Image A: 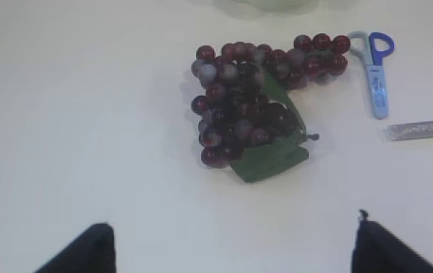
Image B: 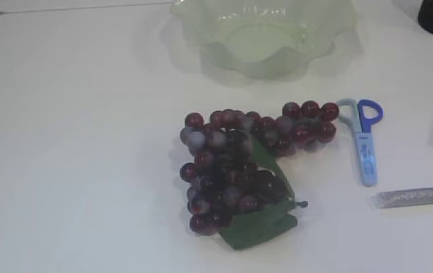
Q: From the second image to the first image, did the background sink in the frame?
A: no
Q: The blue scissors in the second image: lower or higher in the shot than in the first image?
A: lower
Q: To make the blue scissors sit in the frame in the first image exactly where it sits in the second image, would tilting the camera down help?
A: no
